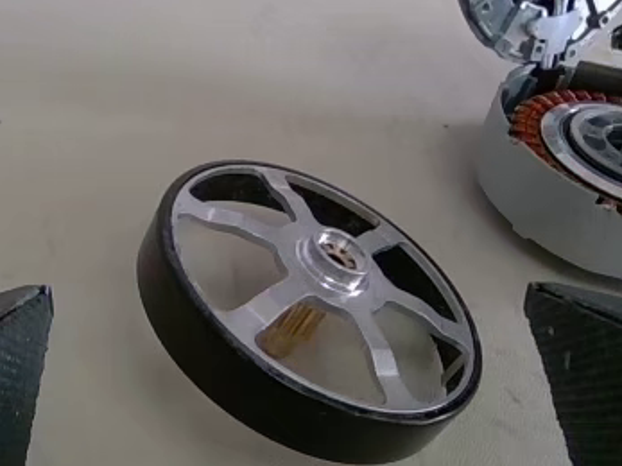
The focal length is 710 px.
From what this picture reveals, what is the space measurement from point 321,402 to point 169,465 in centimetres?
3.9

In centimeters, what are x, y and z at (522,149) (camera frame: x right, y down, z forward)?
(6.3, -2.5, 22.5)

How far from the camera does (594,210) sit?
21.4 cm

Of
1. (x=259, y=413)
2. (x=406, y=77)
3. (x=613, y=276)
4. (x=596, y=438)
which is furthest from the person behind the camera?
(x=406, y=77)

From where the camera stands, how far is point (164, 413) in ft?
0.525

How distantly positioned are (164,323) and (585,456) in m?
0.085

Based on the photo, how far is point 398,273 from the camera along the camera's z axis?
0.643 feet

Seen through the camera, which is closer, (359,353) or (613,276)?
(359,353)

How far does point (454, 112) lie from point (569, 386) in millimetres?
203

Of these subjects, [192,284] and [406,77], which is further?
[406,77]

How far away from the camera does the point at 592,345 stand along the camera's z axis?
0.299 feet

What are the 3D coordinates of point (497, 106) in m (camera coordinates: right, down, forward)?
(0.060, -0.042, 0.242)

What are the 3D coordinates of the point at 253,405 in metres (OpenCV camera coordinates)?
(-0.012, 0.035, 0.140)

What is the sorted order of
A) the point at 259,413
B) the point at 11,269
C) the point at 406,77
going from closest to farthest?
1. the point at 259,413
2. the point at 11,269
3. the point at 406,77

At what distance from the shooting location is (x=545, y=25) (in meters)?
0.258

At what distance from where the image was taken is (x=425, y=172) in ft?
0.835

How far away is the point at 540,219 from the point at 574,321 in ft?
0.443

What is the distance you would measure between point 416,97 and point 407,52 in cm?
3.5

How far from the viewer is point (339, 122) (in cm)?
26.5

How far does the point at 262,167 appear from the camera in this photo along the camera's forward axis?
0.192m

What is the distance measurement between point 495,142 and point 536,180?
21 mm

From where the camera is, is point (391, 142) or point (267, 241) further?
point (391, 142)

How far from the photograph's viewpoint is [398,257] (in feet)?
0.643
